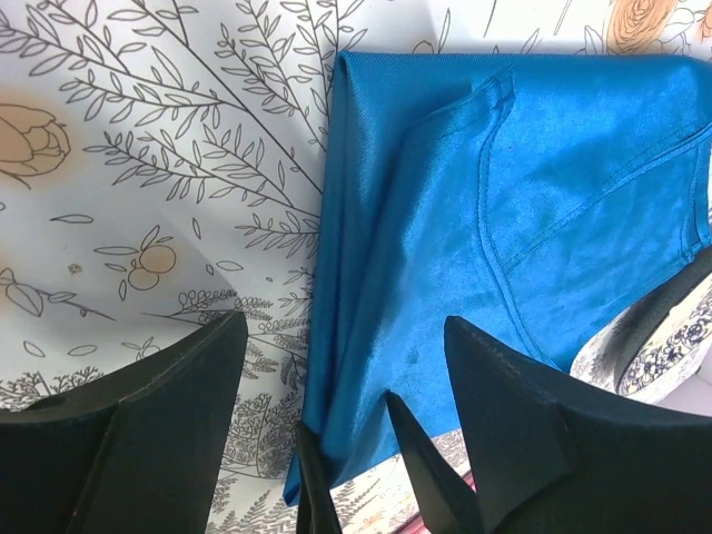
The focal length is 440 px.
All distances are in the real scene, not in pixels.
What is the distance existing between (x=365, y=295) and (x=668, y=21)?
16.5 cm

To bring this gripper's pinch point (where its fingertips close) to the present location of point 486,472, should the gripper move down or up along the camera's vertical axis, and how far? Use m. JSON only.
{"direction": "down", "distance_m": 0.030}

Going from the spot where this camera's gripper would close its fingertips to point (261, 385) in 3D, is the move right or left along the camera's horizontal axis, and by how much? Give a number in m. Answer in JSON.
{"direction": "left", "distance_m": 0.034}

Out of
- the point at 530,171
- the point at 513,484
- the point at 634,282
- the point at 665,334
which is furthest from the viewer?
the point at 665,334

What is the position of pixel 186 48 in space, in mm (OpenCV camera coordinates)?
(-36, -50, 98)

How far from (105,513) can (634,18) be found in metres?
0.220

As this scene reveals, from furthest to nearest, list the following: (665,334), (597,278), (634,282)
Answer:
(665,334)
(634,282)
(597,278)

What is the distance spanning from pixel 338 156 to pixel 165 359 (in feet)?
0.240

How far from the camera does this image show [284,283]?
15.5cm

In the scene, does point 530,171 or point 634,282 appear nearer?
point 530,171

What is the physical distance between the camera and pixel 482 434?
10.8 cm

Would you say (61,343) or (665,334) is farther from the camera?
(665,334)

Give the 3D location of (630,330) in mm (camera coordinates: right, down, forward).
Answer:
(261, 55, 398)

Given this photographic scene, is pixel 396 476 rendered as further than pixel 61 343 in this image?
Yes

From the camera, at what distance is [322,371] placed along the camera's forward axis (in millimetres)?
181

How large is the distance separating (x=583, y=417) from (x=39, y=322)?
131 mm

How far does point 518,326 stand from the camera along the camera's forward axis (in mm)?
270

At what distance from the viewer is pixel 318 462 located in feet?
0.629

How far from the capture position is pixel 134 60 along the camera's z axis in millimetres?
94

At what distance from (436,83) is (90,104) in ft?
0.292

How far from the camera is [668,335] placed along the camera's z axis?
0.470 metres

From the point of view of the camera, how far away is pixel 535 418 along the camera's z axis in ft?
0.254

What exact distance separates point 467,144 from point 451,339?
63 mm

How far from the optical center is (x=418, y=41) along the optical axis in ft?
0.410

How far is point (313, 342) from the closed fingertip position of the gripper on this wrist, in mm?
29

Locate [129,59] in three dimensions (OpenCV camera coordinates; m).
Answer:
(-0.047, -0.046, 0.094)

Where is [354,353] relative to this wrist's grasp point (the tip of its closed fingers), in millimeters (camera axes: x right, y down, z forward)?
(4, 14, 21)
